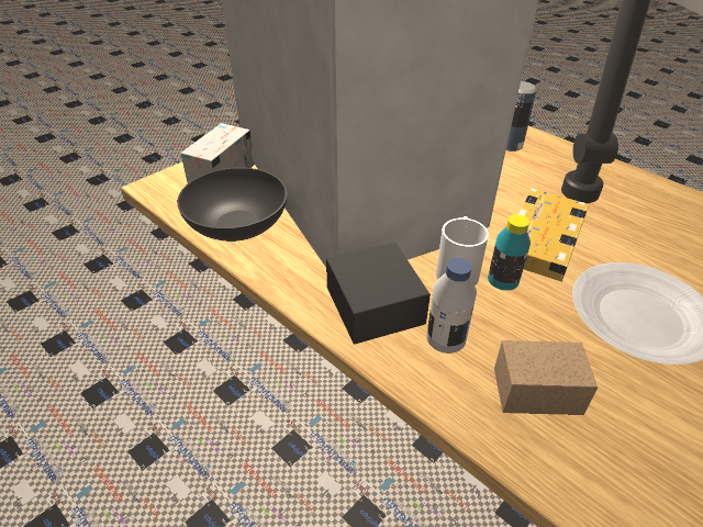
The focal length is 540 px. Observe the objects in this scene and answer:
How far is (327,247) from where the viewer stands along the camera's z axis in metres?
0.816

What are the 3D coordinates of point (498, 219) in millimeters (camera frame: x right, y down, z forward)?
(261, -79, 954)

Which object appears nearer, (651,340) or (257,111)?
(651,340)

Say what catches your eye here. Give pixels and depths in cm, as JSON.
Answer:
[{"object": "box", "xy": [219, 152], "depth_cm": 96.8}, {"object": "bottle", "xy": [510, 254], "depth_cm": 77.0}, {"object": "mug", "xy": [462, 235], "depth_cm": 82.8}]

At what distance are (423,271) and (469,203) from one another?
132mm

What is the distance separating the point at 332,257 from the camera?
77.9 cm

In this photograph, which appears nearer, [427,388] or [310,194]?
[427,388]

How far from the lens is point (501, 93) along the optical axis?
29.30 inches

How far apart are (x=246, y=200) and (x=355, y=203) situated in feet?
0.980

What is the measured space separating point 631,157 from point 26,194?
8.131 feet

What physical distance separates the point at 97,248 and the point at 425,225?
140.4 cm

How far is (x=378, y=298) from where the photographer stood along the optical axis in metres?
0.717

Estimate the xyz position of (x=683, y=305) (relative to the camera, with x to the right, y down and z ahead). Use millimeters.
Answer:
(489, 62, 779)

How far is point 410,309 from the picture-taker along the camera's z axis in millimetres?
729

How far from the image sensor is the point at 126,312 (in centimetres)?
163.3

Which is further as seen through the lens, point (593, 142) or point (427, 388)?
point (593, 142)

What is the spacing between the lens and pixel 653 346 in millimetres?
729

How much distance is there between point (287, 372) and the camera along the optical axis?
1466 mm
